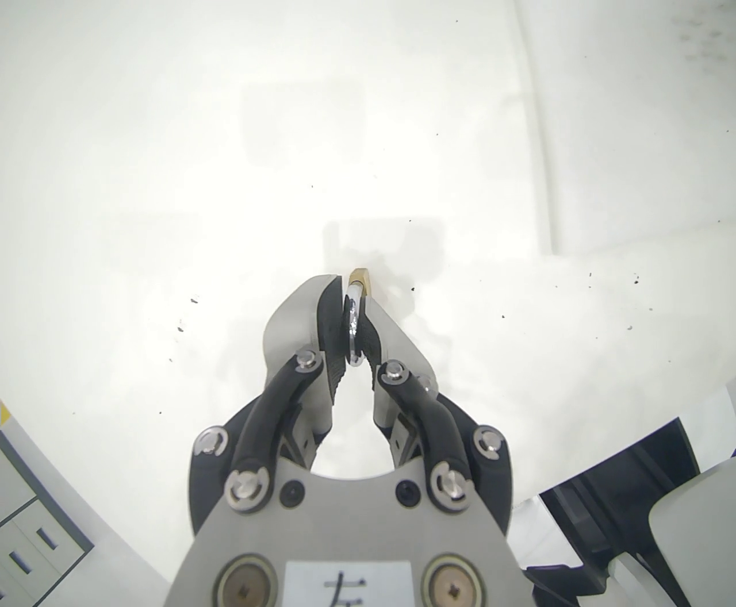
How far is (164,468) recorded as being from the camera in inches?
8.09

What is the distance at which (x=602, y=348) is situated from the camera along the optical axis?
0.17 meters

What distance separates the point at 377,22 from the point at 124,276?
215 mm

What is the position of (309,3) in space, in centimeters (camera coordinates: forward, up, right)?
(13.8, 16.3, -2.6)

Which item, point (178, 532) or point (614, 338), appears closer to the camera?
point (614, 338)

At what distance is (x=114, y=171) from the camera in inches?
6.40

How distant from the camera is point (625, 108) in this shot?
13.7cm

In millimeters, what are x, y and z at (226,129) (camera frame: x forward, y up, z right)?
(154, 102, -76)

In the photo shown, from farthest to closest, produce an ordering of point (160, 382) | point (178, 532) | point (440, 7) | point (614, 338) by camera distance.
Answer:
point (178, 532), point (160, 382), point (614, 338), point (440, 7)

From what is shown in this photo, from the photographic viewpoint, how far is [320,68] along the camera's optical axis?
5.69 inches

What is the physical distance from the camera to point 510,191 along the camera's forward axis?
0.15m

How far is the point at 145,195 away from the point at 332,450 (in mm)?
210

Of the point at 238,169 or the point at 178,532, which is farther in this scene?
the point at 178,532

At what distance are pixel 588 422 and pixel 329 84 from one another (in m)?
0.27

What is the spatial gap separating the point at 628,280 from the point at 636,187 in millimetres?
55

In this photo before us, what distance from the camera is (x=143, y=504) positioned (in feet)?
0.70

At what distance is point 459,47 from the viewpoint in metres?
0.14

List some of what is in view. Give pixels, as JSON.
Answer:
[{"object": "small padlock", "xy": [353, 327]}, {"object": "socket strip", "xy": [27, 534]}]
